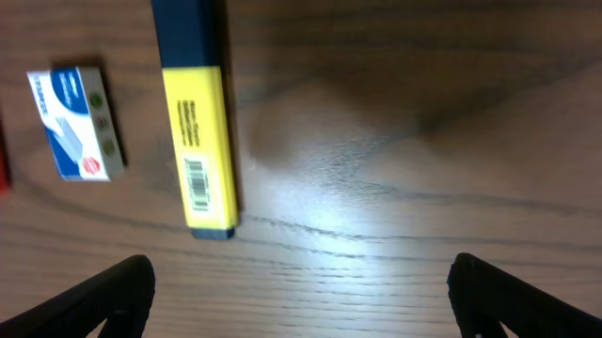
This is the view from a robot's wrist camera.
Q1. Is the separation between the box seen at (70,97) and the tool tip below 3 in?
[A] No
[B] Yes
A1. [A] No

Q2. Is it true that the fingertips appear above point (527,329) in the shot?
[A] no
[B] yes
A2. [B] yes

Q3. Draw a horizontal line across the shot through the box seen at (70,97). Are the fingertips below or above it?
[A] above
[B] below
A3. [B] below

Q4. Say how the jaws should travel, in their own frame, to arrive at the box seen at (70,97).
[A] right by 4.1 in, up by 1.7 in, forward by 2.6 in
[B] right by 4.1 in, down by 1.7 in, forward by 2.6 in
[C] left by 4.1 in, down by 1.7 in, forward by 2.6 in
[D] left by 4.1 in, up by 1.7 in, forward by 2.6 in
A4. [D] left by 4.1 in, up by 1.7 in, forward by 2.6 in

